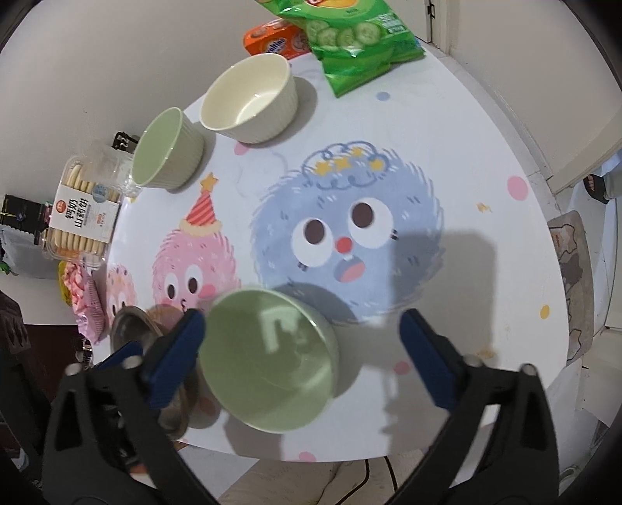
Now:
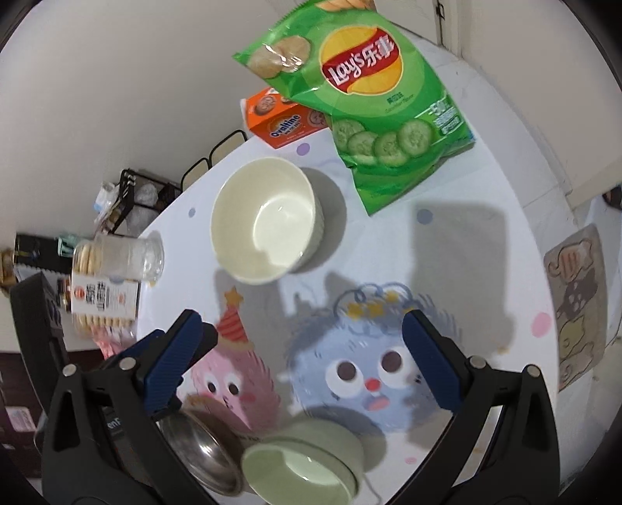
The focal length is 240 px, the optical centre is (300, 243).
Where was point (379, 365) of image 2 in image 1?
[349, 219]
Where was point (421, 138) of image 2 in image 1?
[371, 33]
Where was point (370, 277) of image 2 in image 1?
[336, 140]
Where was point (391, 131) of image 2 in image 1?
[348, 27]
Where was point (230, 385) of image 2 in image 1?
[190, 281]
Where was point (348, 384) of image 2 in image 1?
[316, 248]
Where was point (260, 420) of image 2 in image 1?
hidden
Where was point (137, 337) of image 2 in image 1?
[108, 263]
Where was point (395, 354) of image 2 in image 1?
[366, 206]
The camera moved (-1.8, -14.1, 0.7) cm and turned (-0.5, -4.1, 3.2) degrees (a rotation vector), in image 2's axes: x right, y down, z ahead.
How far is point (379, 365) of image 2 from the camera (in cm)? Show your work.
Match in image 1: (349, 219)
Lens distortion: too large to triangulate
Depth ≈ 19.7 cm
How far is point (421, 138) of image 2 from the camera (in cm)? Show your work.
Match in image 1: (371, 33)
Lens distortion: too large to triangulate
Depth ≈ 14.8 cm
